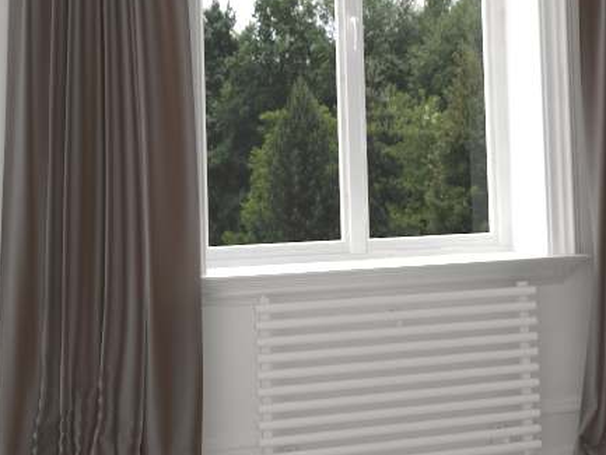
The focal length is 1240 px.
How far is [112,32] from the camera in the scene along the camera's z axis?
3.49 meters

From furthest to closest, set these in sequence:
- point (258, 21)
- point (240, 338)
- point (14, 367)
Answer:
point (258, 21)
point (240, 338)
point (14, 367)

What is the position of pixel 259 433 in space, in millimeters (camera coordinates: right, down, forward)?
(-122, 601, 3755)

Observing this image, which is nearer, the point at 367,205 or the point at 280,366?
the point at 280,366

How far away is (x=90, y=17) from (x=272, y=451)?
1338 millimetres

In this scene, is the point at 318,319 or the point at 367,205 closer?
the point at 318,319

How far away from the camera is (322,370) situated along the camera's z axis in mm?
3687

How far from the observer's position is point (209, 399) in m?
3.72

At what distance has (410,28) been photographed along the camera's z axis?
4.22 metres

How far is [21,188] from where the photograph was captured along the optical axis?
3.47 m

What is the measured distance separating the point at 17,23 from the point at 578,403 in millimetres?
2090

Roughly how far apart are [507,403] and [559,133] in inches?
34.8

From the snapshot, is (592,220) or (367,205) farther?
(367,205)

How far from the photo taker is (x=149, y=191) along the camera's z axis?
3.51m

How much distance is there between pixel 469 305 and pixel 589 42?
93cm

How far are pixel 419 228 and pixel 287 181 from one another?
1.60ft

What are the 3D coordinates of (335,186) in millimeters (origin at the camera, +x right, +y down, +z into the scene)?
(108, -136, 4168)

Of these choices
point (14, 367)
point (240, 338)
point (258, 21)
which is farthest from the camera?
point (258, 21)

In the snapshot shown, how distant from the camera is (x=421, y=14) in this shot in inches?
167

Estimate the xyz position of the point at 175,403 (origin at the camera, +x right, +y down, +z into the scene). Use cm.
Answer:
(-34, 48, 353)

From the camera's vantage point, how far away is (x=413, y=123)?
4.23m

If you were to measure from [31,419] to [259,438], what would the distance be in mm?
629

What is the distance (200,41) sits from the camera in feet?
12.2
